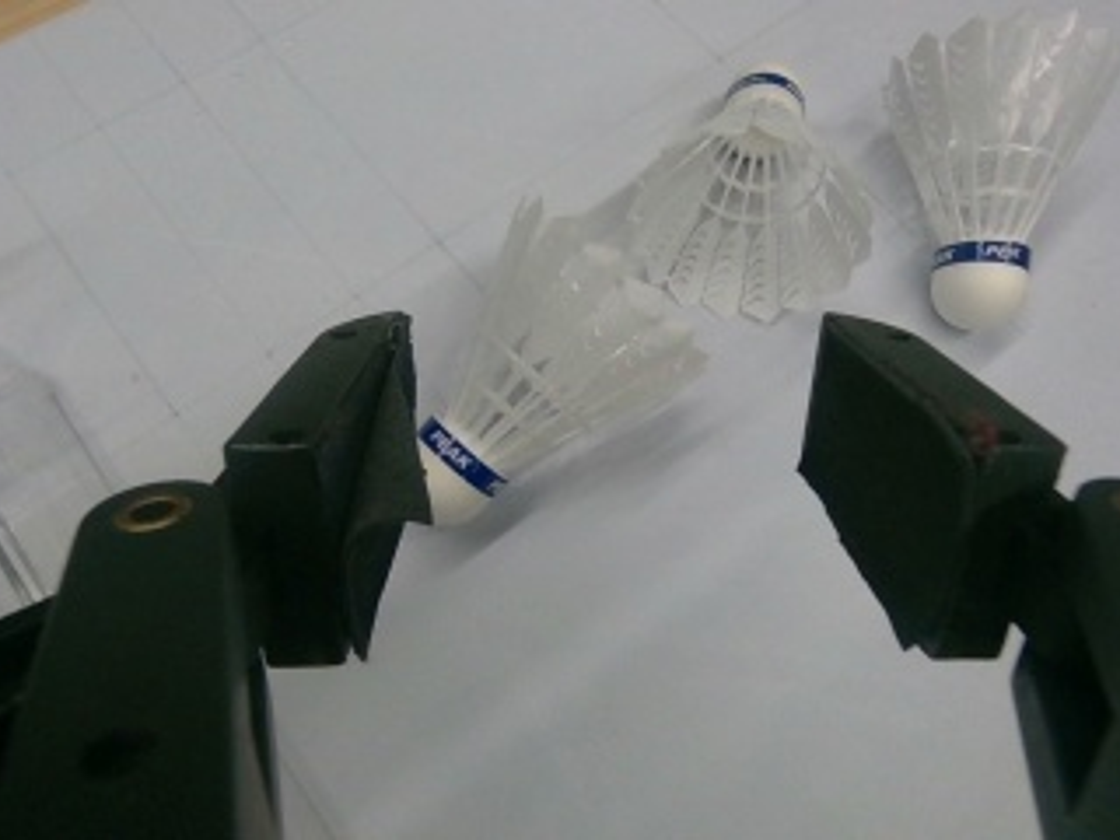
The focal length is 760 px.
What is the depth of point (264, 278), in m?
0.229
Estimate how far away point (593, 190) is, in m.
0.245
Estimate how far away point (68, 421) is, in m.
0.210
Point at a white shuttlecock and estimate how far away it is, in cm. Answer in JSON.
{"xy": [992, 92], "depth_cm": 20.7}
